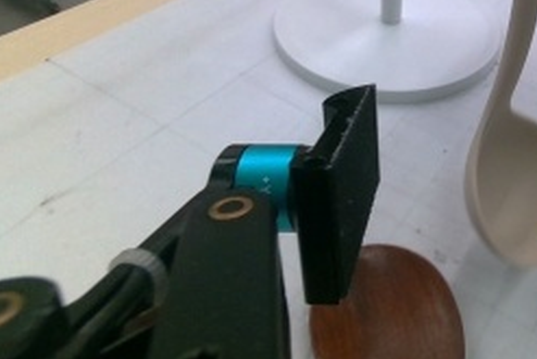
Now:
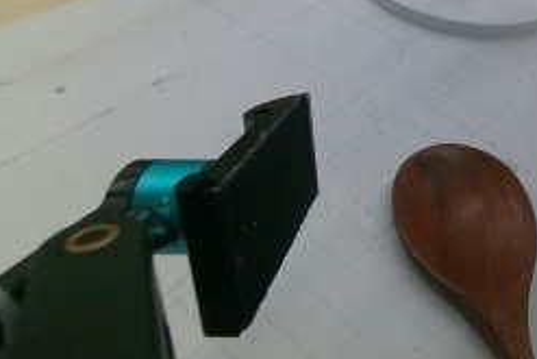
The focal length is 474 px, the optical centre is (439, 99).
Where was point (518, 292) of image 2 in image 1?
out of view
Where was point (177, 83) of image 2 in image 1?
[69, 200]
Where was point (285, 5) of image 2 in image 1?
[195, 85]
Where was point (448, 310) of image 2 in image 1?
out of view
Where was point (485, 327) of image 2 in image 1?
out of view
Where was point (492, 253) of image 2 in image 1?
out of view
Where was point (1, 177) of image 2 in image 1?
out of view
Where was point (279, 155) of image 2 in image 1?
on the gripper
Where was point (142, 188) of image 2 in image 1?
on the gripper
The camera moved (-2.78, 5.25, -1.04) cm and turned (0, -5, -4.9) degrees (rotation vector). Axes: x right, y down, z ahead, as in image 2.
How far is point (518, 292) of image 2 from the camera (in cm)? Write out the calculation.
Same point in image 1: out of view, so can't triangulate
Depth ~ 21.4 cm
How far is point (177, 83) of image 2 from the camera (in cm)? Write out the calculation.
Same point in image 1: (69, 200)
Lens distortion: small
Without the rotation = (69, 200) rotated by (0, 5, 4.9) degrees = (125, 166)
Parallax in y = 166 - 83 = 83 px
Pixels from centre = 166 - 99 = 67 px
Depth = (focal length * move down - pixels from centre * move ahead) / parallax = (474 * 5.25 - 67 * (-1.04)) / 83 = (2488.5 - (-69.68)) / 83 = 2558.18 / 83 = 30.8 cm
